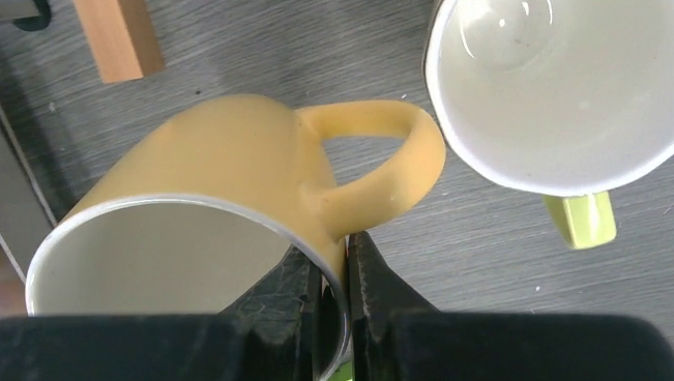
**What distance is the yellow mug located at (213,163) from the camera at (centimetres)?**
Roughly 11.0 centimetres from the viewpoint.

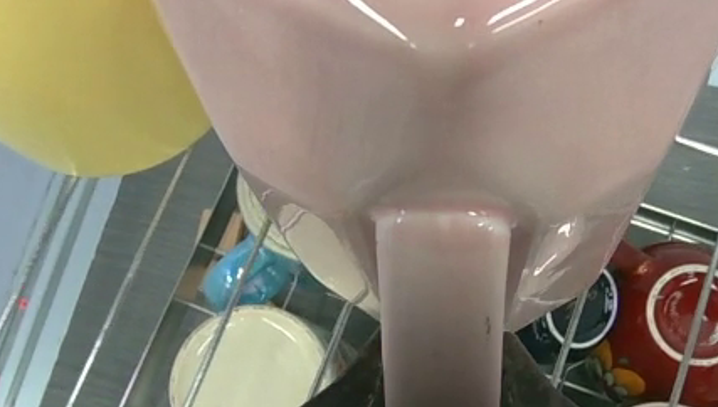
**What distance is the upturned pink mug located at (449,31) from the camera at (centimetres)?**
Roughly 7.7 centimetres from the viewpoint.

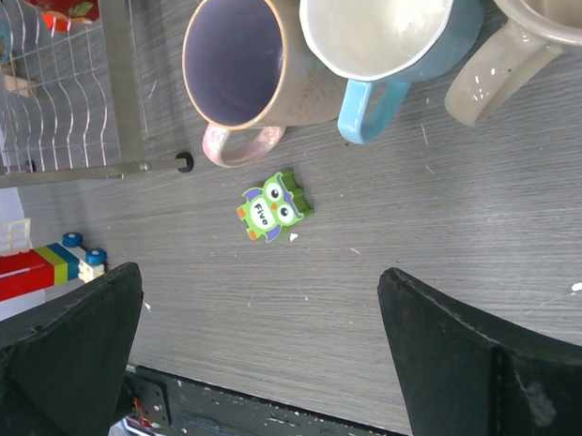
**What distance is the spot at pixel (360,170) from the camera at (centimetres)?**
Roughly 34.6 centimetres from the viewpoint.

